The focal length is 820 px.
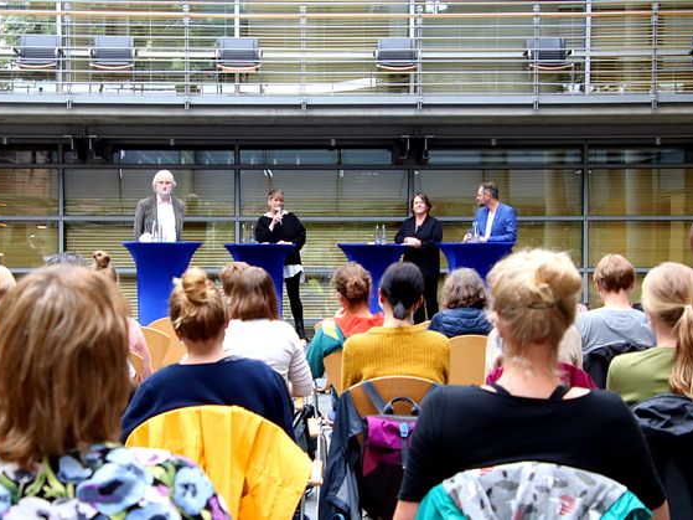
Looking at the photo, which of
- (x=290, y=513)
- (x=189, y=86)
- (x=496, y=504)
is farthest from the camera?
(x=189, y=86)

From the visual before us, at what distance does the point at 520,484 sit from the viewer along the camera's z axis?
1.66 metres

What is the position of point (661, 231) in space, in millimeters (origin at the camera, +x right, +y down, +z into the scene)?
(4772, -432, 12468)

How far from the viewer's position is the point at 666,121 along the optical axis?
1118cm

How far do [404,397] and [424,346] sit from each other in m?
0.54

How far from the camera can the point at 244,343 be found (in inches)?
148

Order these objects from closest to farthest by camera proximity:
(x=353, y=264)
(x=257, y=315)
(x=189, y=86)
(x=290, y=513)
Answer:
(x=290, y=513), (x=257, y=315), (x=353, y=264), (x=189, y=86)

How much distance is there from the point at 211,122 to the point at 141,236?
369 centimetres

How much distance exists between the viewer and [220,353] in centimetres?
275

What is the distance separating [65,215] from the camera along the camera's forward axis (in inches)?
464

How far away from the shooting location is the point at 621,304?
441cm

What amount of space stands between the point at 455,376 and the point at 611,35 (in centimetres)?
891

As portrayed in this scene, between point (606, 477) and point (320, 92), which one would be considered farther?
point (320, 92)

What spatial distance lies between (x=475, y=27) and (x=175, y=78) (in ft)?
14.4

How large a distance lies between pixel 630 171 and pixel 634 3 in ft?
8.19

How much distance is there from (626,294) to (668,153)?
8832 mm

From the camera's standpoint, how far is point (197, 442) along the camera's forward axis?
7.44ft

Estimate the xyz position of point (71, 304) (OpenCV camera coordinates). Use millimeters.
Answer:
(-438, 71, 1290)

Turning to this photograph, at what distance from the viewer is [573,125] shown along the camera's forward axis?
11.7 m

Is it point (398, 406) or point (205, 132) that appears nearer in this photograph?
point (398, 406)

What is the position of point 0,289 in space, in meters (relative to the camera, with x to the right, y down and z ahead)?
(-1.80, 0.15, 4.21)

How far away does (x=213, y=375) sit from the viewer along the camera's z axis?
103 inches

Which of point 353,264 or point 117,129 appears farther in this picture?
point 117,129
